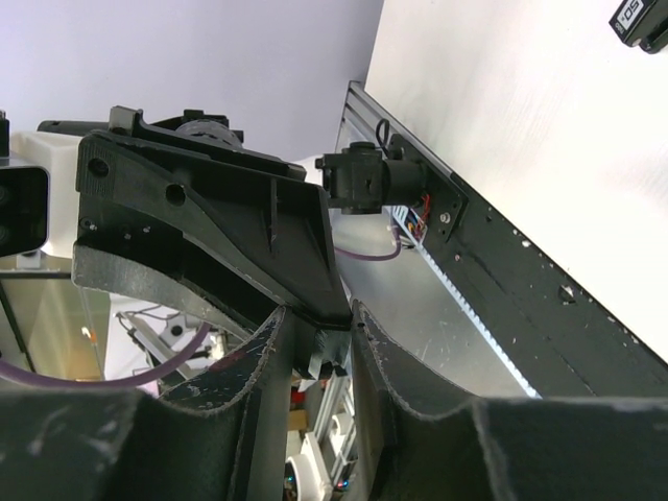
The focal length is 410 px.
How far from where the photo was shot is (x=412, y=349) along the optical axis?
24.55 inches

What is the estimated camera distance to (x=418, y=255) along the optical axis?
0.60 meters

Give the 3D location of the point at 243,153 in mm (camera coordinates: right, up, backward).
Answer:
(-42, 47, -192)

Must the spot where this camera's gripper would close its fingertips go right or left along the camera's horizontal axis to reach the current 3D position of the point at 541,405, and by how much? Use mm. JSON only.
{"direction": "right", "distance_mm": 21}

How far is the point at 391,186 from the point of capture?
1.747ft

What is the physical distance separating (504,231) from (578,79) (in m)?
0.16

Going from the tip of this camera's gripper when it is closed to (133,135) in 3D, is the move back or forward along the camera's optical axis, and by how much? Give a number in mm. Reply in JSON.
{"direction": "forward", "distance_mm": 25}

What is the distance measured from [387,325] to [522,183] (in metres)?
0.35

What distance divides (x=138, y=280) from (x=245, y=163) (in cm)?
7.1

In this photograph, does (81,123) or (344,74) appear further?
(344,74)

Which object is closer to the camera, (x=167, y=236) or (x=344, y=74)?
(x=167, y=236)

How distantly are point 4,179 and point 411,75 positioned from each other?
1.769ft

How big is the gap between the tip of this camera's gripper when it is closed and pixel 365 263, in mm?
614

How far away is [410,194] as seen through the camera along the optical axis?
1.802 feet

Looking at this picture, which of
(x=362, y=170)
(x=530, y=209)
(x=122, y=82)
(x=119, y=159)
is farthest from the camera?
(x=122, y=82)

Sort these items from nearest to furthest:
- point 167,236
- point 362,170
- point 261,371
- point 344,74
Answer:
point 261,371, point 167,236, point 362,170, point 344,74

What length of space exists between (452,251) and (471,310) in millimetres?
78

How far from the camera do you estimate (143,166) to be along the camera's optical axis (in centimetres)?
15.6

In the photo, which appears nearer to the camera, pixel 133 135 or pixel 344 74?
pixel 133 135

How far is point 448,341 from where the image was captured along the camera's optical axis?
53.9 cm

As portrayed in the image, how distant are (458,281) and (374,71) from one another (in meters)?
0.40

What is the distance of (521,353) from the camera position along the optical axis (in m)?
0.42

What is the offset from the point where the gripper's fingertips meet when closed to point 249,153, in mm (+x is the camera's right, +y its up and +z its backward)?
(-37, 68, -47)

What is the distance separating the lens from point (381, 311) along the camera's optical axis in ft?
2.34

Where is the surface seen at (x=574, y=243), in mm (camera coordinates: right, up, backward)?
(216, 9, -365)

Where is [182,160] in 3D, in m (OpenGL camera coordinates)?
(-0.063, 0.039, -0.168)

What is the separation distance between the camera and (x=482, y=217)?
47.0 centimetres
